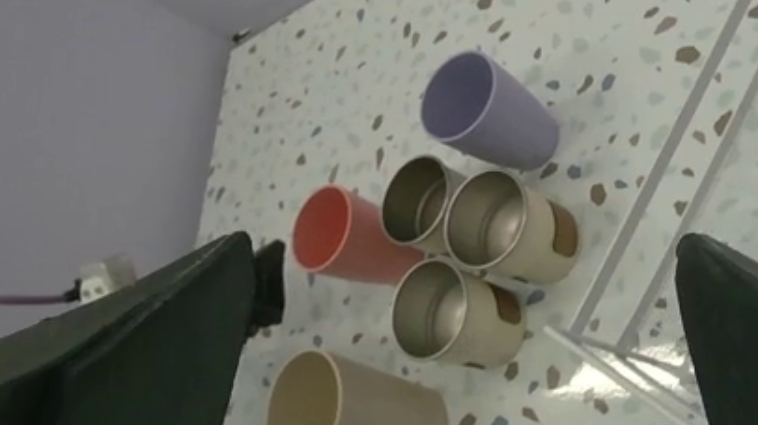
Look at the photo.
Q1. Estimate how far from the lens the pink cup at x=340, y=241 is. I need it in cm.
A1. 66.8cm or so.

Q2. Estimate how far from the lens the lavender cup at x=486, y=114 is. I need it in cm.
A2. 54.8cm or so.

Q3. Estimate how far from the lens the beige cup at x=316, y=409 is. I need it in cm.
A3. 57.4cm or so.

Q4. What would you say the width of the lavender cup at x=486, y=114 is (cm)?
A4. About 7.1cm, judging by the image.

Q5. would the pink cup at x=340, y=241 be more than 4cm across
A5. Yep.

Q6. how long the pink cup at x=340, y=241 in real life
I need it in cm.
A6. Somewhere around 9.8cm.

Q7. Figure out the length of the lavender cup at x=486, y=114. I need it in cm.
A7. It comes to about 11.7cm.

